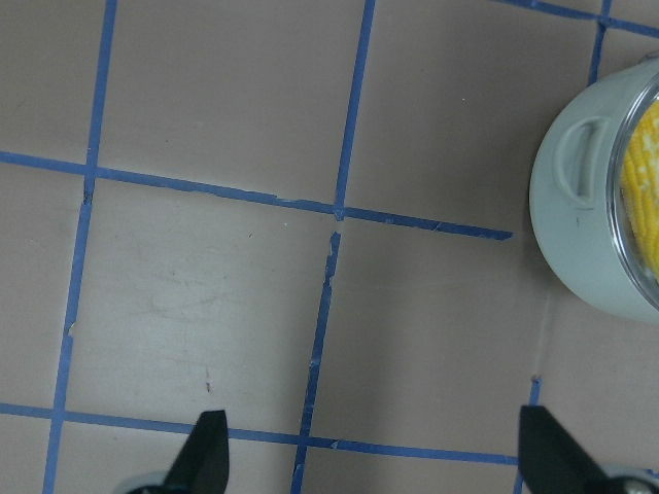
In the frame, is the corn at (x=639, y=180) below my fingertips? No.
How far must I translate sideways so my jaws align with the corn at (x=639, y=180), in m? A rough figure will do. Just about 0.26m right.
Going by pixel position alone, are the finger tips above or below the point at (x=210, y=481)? The finger tips appear above the point at (x=210, y=481) in the picture.
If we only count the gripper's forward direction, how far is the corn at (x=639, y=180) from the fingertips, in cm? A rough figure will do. Still 27cm.
